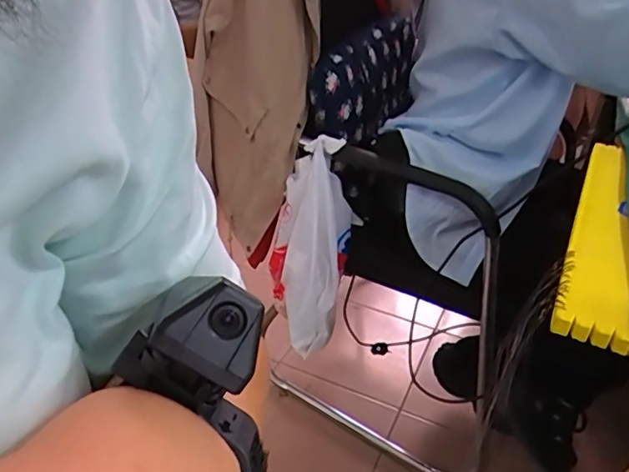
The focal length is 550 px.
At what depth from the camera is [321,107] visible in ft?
3.50

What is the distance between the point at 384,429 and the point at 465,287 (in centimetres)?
52.2

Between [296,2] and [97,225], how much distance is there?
89.2cm

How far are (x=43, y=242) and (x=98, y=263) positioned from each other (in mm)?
32

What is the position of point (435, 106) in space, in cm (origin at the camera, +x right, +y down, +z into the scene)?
(24.3, -26.1, 110.5)

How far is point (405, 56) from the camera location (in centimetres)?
129.9

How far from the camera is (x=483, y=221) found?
3.052ft

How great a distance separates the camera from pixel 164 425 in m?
0.17

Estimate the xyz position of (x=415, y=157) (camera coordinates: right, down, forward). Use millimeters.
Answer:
(184, -143, 994)

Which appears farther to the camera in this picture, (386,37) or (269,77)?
(386,37)

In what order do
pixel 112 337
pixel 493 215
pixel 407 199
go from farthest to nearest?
pixel 407 199
pixel 493 215
pixel 112 337

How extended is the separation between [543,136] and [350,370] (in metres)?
0.81

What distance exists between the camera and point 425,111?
1097 millimetres

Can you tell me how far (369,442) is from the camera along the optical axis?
121.0 centimetres

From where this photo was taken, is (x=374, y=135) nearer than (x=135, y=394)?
No

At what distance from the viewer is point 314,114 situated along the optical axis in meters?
1.07

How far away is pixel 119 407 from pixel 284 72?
913 millimetres

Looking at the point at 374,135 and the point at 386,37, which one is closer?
the point at 374,135

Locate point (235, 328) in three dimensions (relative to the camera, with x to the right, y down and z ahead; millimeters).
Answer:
(-25, 29, 171)

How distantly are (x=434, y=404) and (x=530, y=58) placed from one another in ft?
2.80

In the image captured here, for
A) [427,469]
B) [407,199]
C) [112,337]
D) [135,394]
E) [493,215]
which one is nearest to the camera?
[135,394]

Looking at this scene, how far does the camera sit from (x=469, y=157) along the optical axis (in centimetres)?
101.0

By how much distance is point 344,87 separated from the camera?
1.09 m
